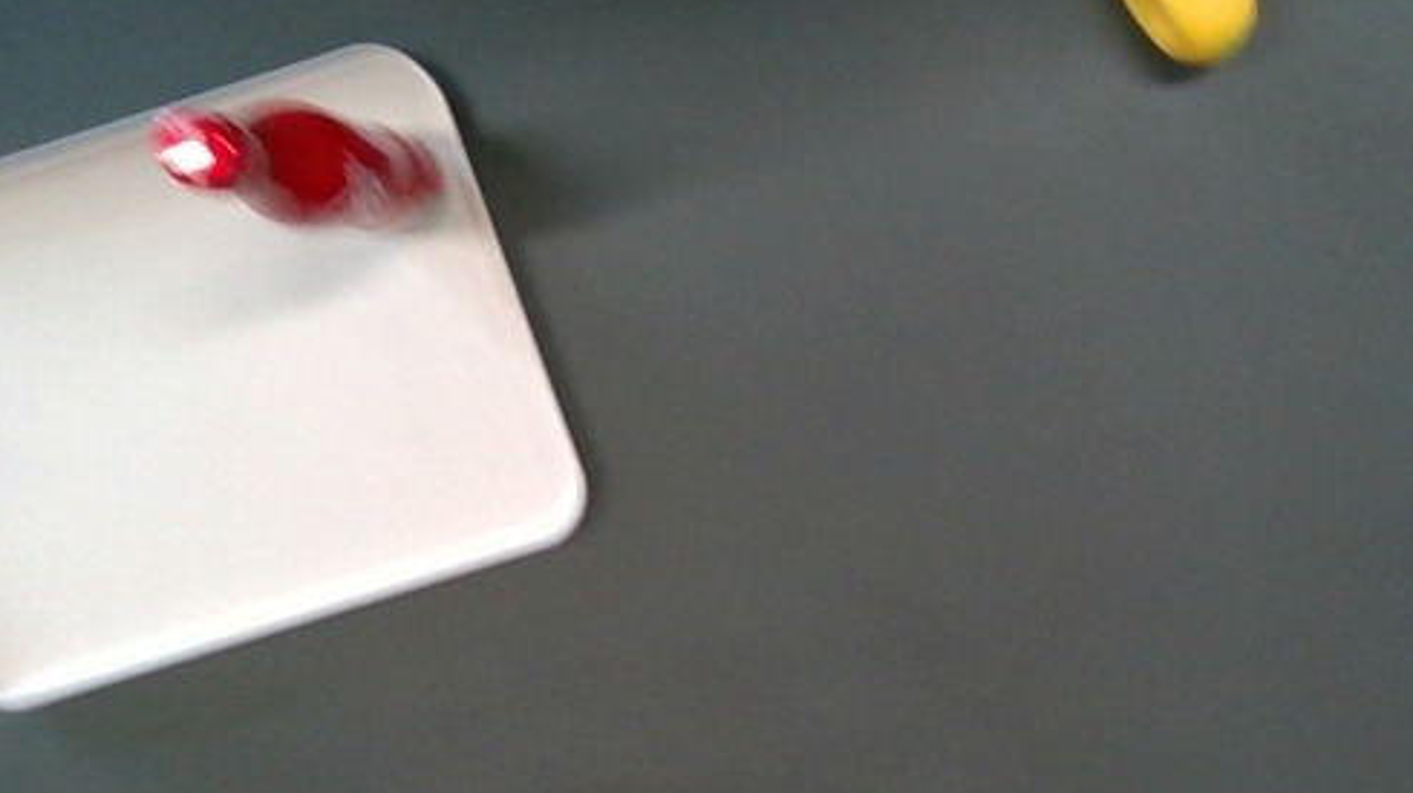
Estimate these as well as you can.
Question: Which one's nearer, the tray at pixel (220,428) or the bottle?
Answer: The bottle.

Question: Confirm or deny: the bottle is wider than 4.4 inches. Return a boolean.
Answer: False

